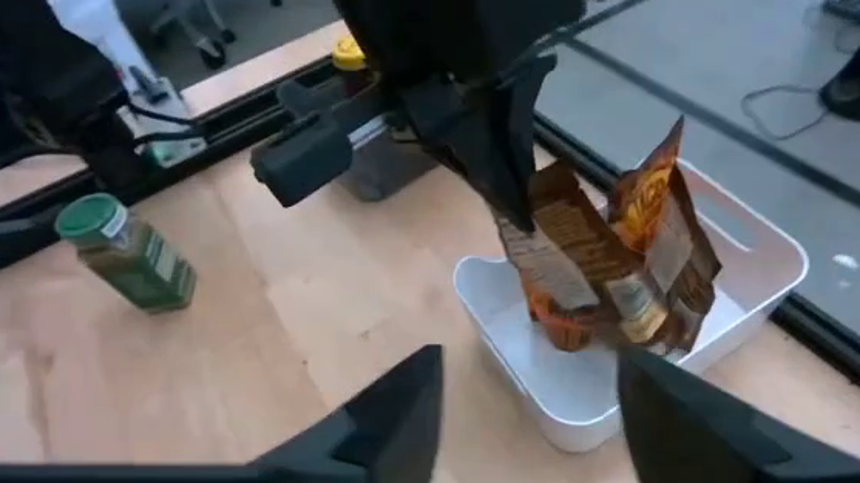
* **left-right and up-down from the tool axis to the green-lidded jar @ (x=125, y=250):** Left 287 mm / down 60 mm.
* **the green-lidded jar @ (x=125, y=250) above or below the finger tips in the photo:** Above.
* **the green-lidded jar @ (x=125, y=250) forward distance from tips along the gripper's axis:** 269 mm.
